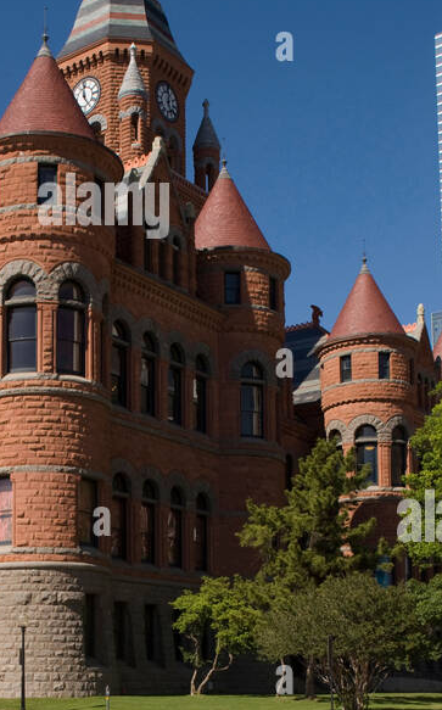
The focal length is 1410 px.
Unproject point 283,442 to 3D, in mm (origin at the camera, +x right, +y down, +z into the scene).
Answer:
(2808, 3985, 65421)

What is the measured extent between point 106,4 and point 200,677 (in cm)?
3533

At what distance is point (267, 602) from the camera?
48.3m

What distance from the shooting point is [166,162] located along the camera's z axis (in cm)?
5911

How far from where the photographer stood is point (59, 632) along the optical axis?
45997 mm

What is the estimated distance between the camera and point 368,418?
2651 inches

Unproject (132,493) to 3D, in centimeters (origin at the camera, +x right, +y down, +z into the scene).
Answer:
(-330, 512, 5245)

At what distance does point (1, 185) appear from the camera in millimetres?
48688

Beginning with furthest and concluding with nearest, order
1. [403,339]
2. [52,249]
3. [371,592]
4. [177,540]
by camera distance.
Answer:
1. [403,339]
2. [177,540]
3. [52,249]
4. [371,592]

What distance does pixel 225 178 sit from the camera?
208 feet

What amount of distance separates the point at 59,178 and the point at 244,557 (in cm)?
1870

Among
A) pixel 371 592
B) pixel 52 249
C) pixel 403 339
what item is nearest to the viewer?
pixel 371 592

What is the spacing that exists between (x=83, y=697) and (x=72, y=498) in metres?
6.31

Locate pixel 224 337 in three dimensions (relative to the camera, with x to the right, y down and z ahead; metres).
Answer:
(0.14, -0.74, 60.68)

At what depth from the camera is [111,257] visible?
50.9 m

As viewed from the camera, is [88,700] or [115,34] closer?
[88,700]

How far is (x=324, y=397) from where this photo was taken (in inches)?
2726

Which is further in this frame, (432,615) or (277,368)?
(277,368)

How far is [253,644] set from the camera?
51205 millimetres

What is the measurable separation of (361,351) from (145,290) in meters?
16.8

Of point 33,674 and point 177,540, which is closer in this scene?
point 33,674

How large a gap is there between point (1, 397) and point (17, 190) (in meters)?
7.20

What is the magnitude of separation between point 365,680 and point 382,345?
2847cm
